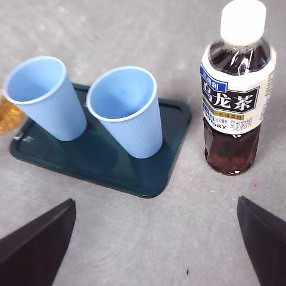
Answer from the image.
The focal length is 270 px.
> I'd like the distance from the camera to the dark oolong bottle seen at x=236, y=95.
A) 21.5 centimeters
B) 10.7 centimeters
A) 21.5 centimeters
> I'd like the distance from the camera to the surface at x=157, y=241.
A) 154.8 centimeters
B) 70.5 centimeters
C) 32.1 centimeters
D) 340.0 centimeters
C) 32.1 centimeters
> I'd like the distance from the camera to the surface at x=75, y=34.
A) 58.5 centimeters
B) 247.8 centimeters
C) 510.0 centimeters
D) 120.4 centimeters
A) 58.5 centimeters
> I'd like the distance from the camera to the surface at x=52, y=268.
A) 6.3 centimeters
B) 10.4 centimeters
B) 10.4 centimeters
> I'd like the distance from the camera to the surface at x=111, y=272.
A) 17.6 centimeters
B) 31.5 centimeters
B) 31.5 centimeters
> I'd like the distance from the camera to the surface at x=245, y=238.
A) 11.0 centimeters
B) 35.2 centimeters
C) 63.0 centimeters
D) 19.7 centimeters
A) 11.0 centimeters
